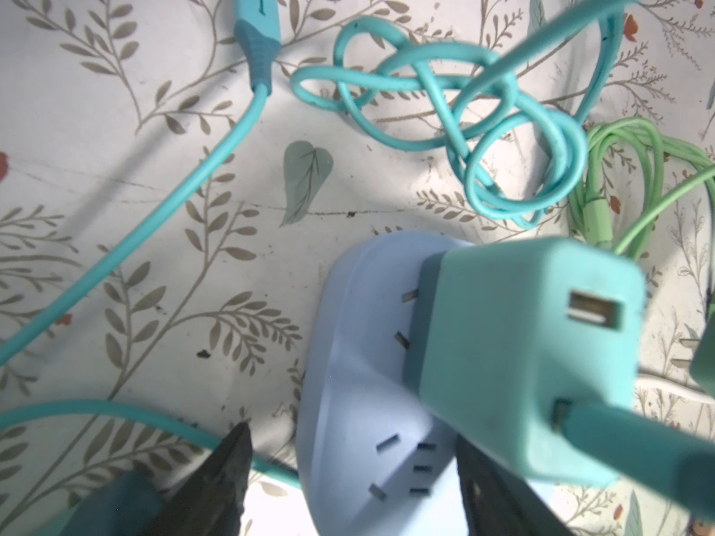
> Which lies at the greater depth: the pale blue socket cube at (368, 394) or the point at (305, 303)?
point at (305, 303)
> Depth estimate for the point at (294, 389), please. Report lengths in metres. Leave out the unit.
0.112
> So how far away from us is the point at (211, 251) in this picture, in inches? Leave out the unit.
4.1
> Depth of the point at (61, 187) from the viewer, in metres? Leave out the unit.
0.089
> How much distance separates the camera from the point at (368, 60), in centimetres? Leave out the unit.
12.5
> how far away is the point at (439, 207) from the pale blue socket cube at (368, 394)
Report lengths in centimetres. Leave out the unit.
8.3
